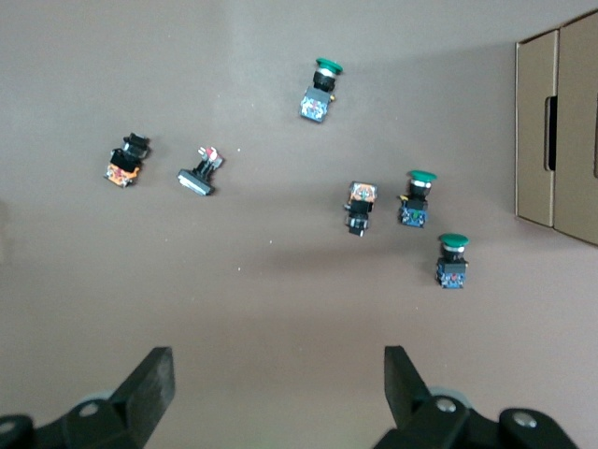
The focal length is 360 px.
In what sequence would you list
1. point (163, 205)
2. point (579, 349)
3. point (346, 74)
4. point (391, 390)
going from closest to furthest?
point (391, 390) → point (346, 74) → point (163, 205) → point (579, 349)

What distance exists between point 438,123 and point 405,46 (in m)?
0.114

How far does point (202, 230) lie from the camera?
557 mm

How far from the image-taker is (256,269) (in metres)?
0.570

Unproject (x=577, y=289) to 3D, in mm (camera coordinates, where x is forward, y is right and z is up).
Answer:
(561, 433, -100)

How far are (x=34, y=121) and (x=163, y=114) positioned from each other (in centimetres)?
19.4

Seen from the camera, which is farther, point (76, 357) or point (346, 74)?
point (76, 357)

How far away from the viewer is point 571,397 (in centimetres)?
60.7

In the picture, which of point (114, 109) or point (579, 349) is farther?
point (579, 349)

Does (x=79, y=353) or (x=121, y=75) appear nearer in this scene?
(x=121, y=75)

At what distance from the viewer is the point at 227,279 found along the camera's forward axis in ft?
1.887

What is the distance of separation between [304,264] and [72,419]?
46.9 cm

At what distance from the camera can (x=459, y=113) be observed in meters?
0.505

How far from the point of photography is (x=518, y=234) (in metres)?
0.543

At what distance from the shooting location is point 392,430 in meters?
0.086

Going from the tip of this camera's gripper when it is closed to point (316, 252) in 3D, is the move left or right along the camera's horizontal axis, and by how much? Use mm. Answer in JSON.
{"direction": "right", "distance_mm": 34}

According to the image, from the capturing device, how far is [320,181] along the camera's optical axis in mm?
533

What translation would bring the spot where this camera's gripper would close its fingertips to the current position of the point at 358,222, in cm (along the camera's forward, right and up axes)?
(35.7, 9.2, 6.5)

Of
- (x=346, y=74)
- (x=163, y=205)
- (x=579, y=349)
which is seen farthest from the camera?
(x=579, y=349)

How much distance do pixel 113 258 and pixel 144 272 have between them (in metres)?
0.053

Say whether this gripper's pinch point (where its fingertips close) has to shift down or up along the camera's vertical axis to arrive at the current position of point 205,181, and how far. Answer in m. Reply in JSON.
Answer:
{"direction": "up", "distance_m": 0.124}

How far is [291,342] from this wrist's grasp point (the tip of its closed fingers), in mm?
455

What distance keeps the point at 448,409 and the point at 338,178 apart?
447mm

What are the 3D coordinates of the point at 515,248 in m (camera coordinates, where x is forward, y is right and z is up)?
(0.548, 0.327, -0.034)

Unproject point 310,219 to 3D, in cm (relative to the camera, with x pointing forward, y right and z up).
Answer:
(54.7, 1.4, 1.0)

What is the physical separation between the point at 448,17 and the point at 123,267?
1.968ft

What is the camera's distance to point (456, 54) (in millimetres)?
487
